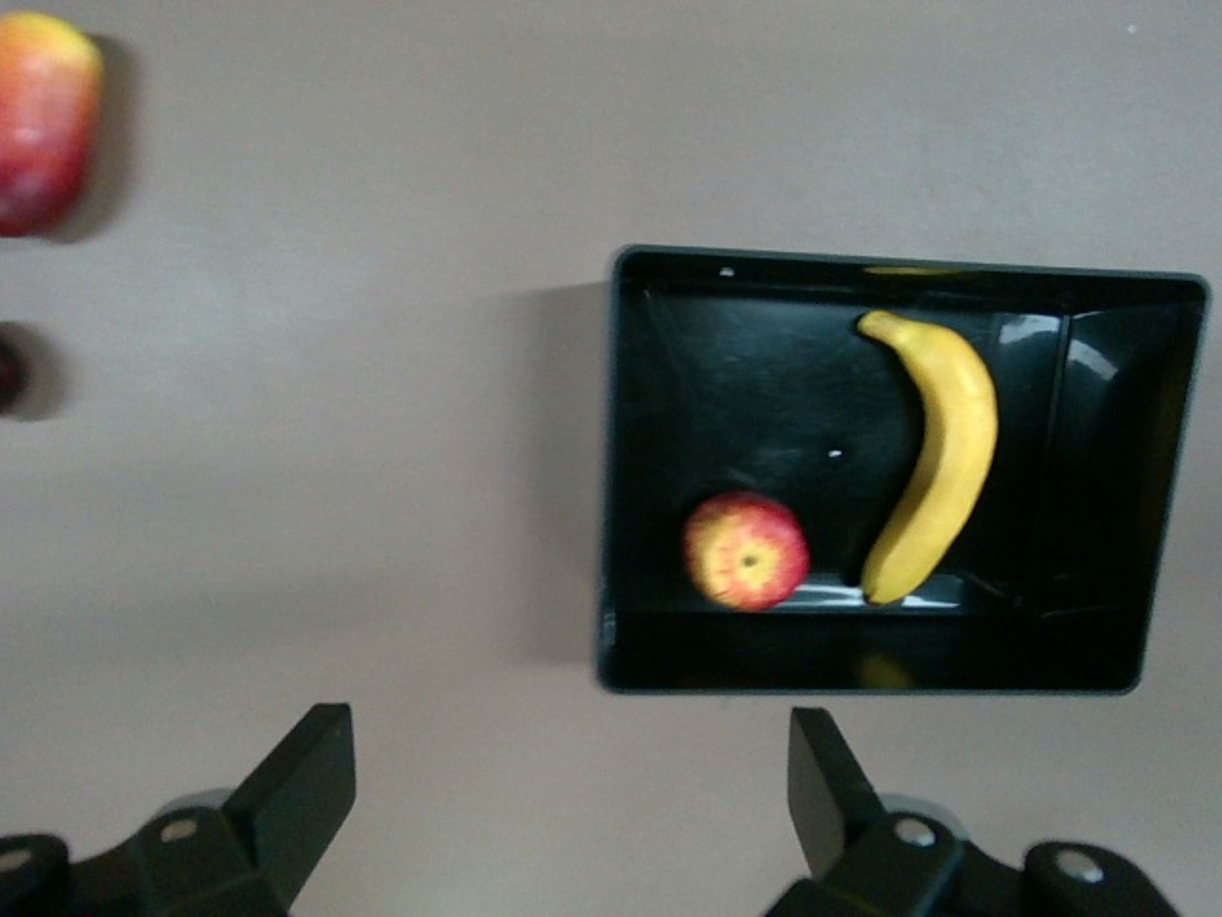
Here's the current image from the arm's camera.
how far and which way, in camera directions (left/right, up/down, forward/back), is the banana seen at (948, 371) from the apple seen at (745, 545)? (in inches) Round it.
5 inches to the right / 4 inches up / 1 inch forward
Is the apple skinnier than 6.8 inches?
yep
